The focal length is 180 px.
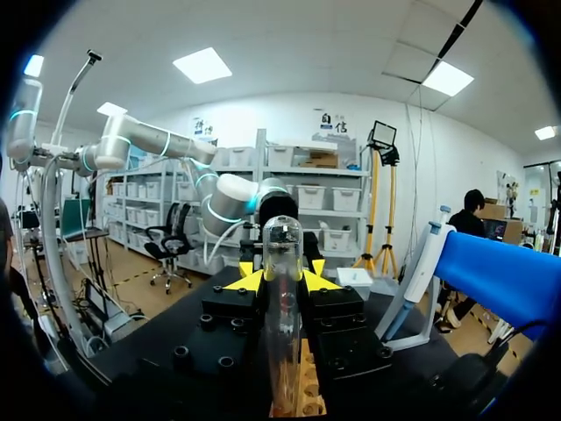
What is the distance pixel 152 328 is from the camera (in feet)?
0.86

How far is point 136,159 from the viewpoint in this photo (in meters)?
2.52

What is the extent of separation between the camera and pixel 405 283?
24.4 cm

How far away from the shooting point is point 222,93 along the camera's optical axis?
2392 mm

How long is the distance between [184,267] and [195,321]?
7.113 feet

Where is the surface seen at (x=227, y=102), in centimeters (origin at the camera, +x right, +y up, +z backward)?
(-90.4, 163.7, -253.4)

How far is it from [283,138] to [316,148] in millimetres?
660

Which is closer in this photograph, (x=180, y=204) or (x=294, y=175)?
(x=180, y=204)

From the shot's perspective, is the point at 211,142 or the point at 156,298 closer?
the point at 156,298

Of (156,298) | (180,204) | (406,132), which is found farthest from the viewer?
(406,132)

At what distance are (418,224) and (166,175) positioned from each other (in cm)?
362.4

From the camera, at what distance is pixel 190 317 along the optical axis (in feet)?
1.15

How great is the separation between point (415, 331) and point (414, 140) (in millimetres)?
2667

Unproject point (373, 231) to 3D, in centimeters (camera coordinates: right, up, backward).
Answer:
(113.9, -34.5, -214.2)

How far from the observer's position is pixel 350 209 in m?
1.79

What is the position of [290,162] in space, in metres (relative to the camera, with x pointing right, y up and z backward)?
(0.066, 0.437, -1.891)

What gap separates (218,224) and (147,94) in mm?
3204

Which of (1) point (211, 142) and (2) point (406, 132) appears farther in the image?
(1) point (211, 142)

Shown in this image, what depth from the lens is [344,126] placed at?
7.359ft

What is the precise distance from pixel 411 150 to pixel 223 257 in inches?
112.32

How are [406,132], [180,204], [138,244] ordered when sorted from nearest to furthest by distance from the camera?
[180,204]
[406,132]
[138,244]

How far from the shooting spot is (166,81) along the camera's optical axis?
1.82 meters

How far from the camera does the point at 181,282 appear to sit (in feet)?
5.92
